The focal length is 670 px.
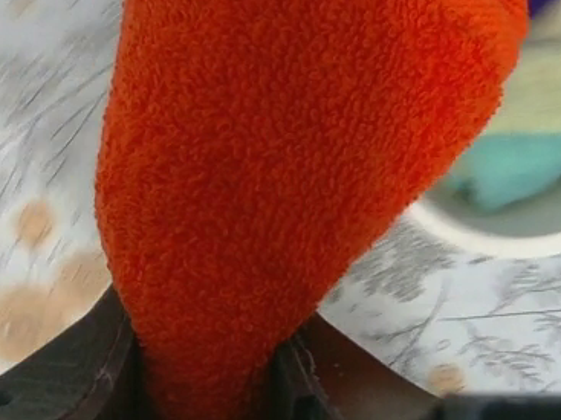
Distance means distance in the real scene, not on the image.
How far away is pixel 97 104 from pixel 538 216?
7.92 inches

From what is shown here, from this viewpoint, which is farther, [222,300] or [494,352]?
[494,352]

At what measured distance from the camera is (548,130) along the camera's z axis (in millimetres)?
265

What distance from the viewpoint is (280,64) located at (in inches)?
3.63

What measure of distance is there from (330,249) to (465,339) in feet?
0.862

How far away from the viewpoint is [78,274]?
1.070 ft

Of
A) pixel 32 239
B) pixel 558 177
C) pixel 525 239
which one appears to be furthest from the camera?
pixel 32 239

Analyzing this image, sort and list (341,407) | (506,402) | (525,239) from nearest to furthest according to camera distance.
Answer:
1. (506,402)
2. (341,407)
3. (525,239)

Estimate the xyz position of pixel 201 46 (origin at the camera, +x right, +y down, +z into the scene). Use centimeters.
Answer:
(-1.1, -2.3, 9.2)

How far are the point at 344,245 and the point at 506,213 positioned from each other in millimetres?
189

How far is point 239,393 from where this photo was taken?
10.3cm

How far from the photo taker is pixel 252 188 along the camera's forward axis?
3.76 inches

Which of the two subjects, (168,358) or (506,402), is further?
(168,358)

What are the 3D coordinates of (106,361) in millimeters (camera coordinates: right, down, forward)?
(-24, 20, 88)

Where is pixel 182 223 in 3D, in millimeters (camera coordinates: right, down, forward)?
(-15, 2, 97)

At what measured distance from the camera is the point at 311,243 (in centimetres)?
9.9

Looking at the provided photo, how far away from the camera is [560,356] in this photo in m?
0.347

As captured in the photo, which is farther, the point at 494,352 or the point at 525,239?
the point at 494,352

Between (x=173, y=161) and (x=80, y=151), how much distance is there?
0.780 feet

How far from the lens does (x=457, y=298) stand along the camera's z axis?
339 mm

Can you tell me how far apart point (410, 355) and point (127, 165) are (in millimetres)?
272

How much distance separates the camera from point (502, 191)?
0.269m
